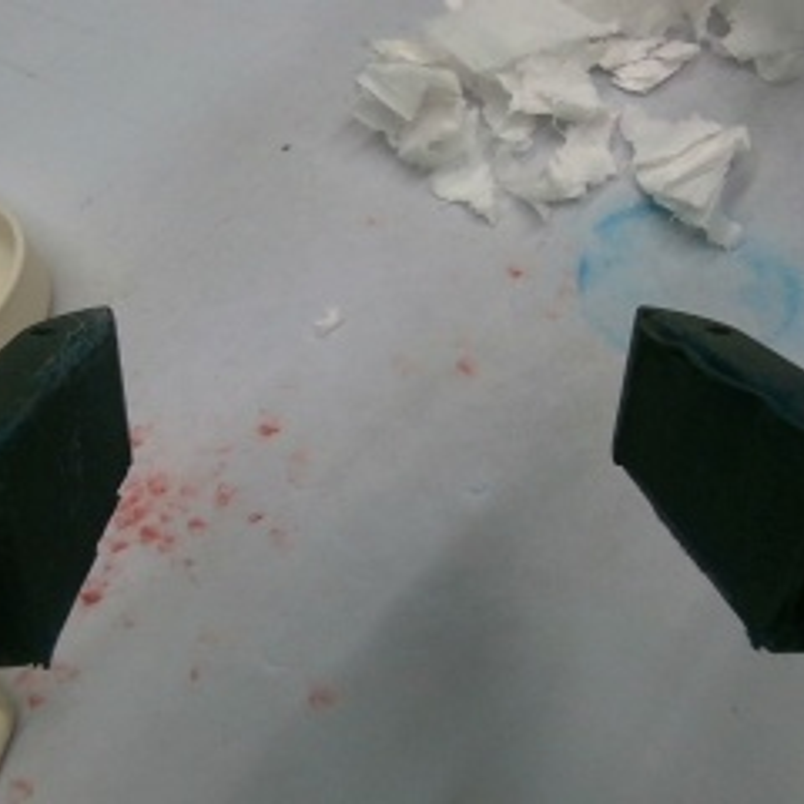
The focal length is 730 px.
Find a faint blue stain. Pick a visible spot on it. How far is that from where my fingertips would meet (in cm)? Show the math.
Where the fingertips would meet: pixel (367, 371), depth: about 10.8 cm
Faint blue stain: pixel (648, 262), depth: about 16.6 cm
Ahead = object depth - fingertip depth = 16.6 - 10.8 = 5.8 cm
Right of the fingertips: about 6.7 cm
Down from the fingertips: about -2.7 cm
Total distance = sqrt(ahead^2 + right^2 + down^2) = sqrt(5.8^2 + 6.7^2 + (-2.7)^2) = 9.3 cm
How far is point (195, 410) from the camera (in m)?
0.169
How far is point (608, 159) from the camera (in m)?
0.183
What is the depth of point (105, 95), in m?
0.251
